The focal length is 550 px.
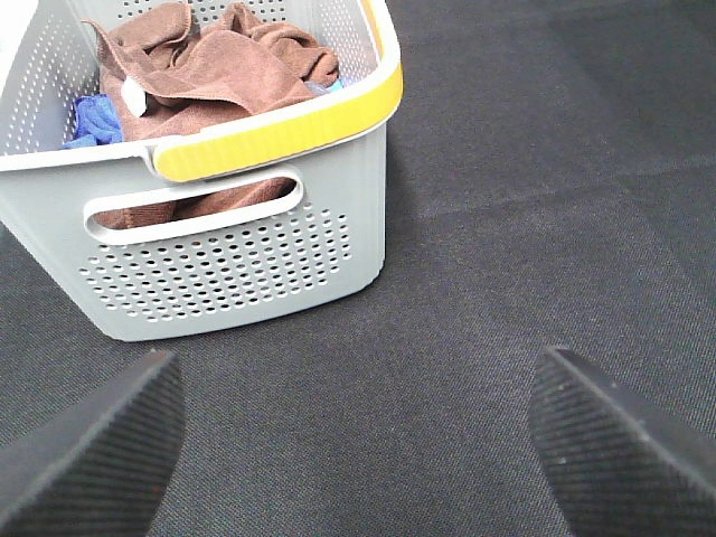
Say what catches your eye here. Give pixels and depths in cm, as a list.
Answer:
- blue cloth (93, 118): 47.9 cm
- grey perforated basket (236, 270): 36.9 cm
- reddish-brown towel (218, 67): 52.5 cm

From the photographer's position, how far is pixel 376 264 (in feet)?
1.403

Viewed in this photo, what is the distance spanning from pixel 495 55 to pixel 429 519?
1.688 feet

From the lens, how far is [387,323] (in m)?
0.423

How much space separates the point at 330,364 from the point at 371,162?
155 mm

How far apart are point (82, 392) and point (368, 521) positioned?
225 millimetres

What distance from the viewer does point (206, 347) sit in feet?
1.378

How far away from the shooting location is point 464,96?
1.979 feet

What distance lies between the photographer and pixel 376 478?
1.147 feet

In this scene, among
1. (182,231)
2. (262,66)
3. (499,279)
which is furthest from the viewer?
(262,66)

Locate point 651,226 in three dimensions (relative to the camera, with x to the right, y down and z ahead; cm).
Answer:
(24.8, -1.5, 46.6)

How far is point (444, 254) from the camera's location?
0.462 metres

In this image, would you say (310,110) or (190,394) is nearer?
(310,110)

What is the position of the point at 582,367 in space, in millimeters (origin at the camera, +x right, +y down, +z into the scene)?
(43, 23, 105)

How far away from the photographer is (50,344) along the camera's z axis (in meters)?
0.432

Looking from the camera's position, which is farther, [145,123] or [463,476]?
[145,123]

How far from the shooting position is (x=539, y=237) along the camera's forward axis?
466mm

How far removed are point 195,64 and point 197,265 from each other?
0.868 feet
